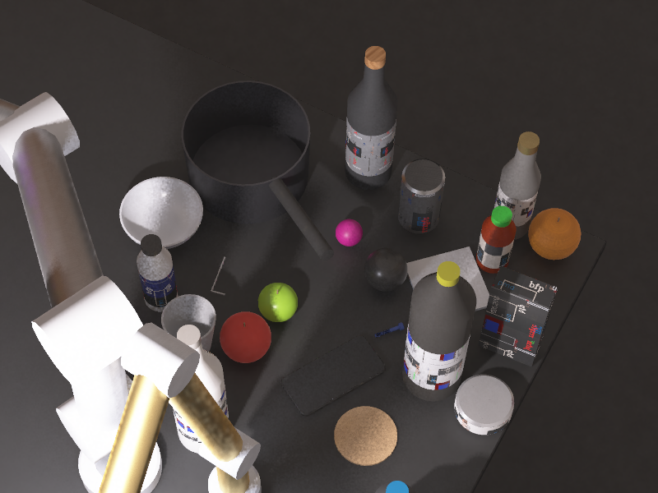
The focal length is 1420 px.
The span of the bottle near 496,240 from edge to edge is 5 cm.
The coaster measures 9 cm across.
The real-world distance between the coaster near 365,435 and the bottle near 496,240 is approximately 35 cm.
